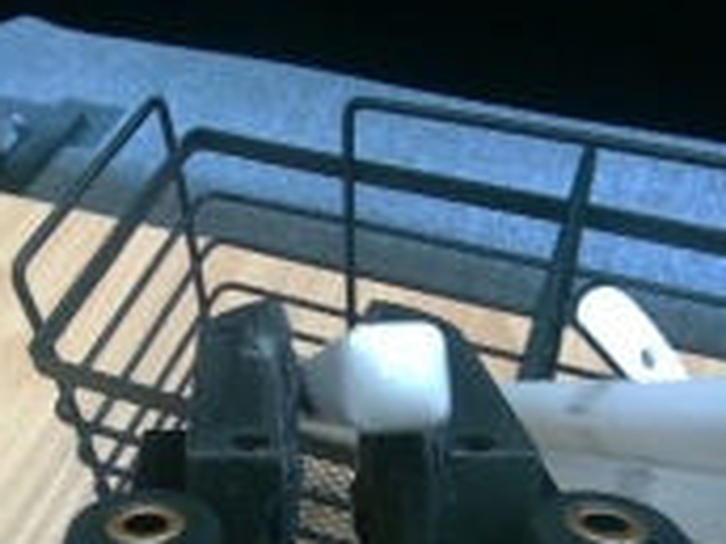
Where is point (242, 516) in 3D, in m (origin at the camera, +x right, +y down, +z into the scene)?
(-0.011, 0.021, 0.078)

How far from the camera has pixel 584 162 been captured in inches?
8.09

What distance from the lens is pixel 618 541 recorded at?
73 millimetres

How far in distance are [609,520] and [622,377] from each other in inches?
5.65

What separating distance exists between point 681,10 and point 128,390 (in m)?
0.856

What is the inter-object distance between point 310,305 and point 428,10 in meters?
0.728

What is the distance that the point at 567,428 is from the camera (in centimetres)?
9.3

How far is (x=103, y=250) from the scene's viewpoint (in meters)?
0.205

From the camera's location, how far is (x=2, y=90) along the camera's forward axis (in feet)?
5.198

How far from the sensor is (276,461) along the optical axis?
7.7 centimetres

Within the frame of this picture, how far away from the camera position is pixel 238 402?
8.6 centimetres

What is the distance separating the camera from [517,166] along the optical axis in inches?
57.70

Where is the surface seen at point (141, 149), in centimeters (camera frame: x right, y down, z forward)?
(-35.8, -19.5, 145.6)

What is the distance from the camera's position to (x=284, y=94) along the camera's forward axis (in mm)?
1563

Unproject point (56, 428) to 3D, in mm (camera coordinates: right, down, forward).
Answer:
(-114, 58, 327)
